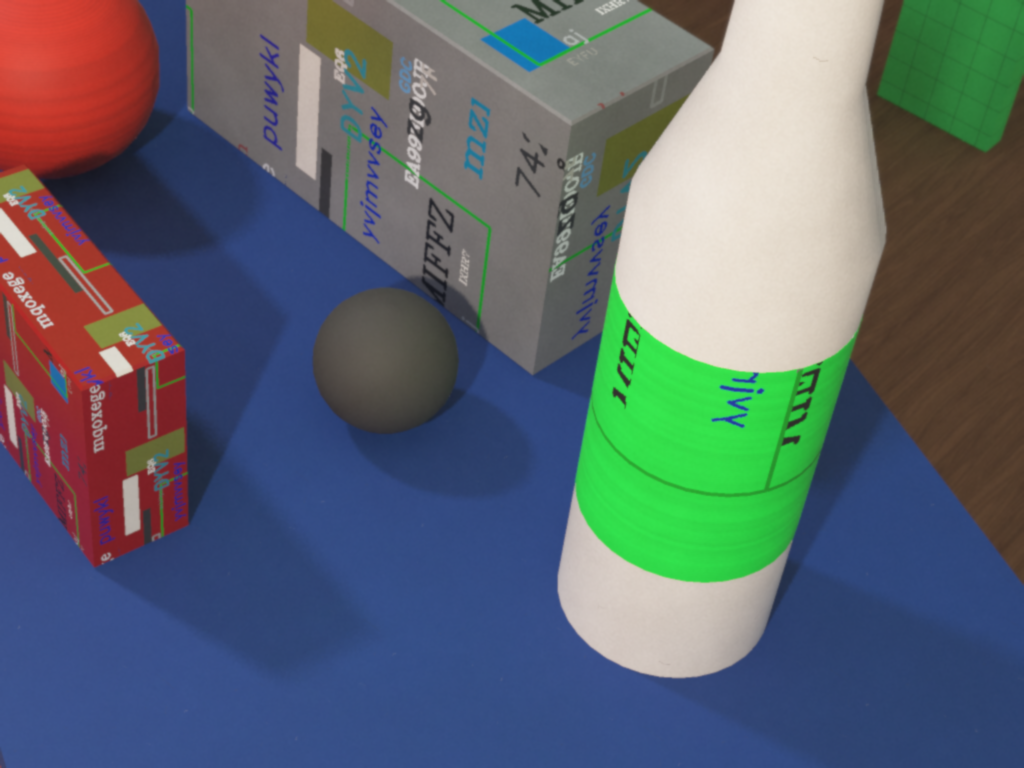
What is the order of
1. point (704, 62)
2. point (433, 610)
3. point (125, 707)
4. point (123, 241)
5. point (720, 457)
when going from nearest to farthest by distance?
point (720, 457) → point (125, 707) → point (433, 610) → point (704, 62) → point (123, 241)

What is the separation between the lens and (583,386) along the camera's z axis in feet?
1.964

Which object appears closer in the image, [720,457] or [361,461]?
[720,457]

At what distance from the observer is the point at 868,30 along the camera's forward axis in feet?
1.314

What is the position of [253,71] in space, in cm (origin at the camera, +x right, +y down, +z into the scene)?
(-8.5, -10.3, 63.5)

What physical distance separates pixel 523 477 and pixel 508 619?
0.054 metres

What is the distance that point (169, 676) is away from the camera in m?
0.505

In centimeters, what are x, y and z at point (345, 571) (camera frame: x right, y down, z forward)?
(-4.6, 5.2, 53.6)

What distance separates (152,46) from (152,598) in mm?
197

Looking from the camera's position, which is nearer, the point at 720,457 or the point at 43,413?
the point at 720,457

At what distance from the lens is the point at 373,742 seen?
496mm

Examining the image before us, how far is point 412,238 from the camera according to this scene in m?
0.612

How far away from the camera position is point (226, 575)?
53.1 cm

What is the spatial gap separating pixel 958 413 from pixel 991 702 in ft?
5.682

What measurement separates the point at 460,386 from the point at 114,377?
13.7 cm

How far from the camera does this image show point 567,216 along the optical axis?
0.559m

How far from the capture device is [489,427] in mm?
582

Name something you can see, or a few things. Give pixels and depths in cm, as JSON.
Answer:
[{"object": "box", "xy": [86, 381], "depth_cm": 48.1}]
